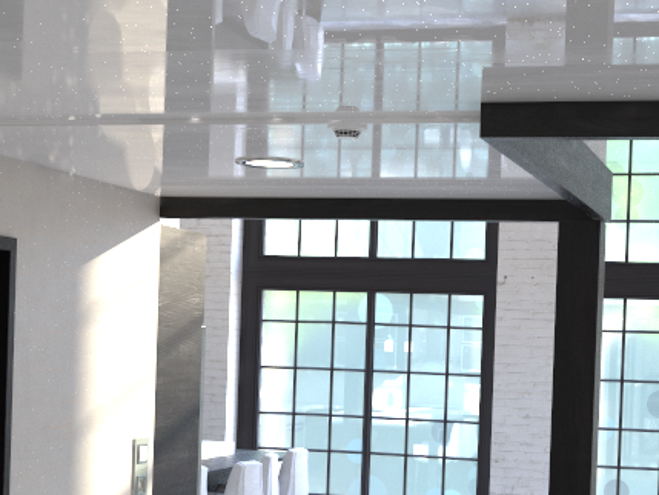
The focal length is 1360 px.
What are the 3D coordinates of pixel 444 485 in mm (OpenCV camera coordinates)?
(1026, 2120, 12030)

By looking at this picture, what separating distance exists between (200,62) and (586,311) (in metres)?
2.45

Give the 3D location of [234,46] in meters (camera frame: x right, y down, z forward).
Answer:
(-0.19, -0.40, 2.81)

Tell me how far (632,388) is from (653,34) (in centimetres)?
941

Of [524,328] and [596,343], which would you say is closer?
[596,343]

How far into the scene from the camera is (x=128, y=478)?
18.0 ft

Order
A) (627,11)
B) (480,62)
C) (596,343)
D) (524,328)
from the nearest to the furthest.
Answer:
(627,11), (480,62), (596,343), (524,328)

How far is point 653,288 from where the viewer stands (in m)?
11.5

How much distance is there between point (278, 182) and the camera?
505 cm

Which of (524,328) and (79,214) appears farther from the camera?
(524,328)

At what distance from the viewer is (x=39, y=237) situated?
192 inches

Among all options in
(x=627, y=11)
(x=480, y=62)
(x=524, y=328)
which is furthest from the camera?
(x=524, y=328)

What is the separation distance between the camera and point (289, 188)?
17.2 feet

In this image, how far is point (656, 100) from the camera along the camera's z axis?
10.3 feet

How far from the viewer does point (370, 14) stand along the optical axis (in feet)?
8.13

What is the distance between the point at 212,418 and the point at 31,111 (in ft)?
29.4

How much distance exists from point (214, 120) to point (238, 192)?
1777 mm

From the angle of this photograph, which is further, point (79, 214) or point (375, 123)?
point (79, 214)

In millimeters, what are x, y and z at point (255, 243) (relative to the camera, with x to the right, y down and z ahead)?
(-673, -28, 12748)

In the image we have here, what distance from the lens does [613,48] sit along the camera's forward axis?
2.63 m

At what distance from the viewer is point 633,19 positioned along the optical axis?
2.40m

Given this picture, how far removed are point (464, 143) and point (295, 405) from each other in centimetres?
884

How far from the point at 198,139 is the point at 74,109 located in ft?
1.64
